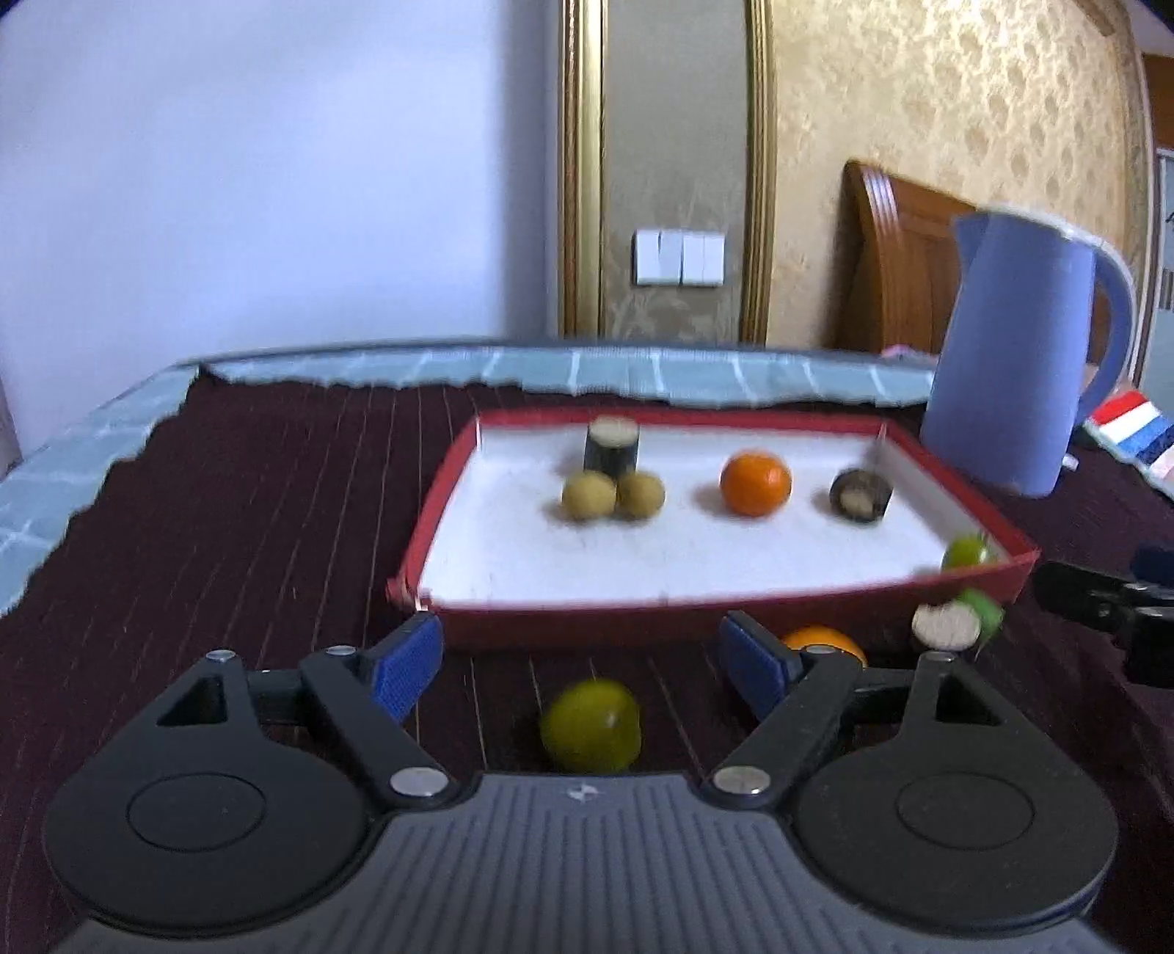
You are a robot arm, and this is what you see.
Of the tan kiwi located at column 588, row 494 and the green tomato located at column 593, row 723, which has the smaller depth? It's the green tomato.
What would you say the width of the tan kiwi located at column 588, row 494 is? roughly 1.2 inches
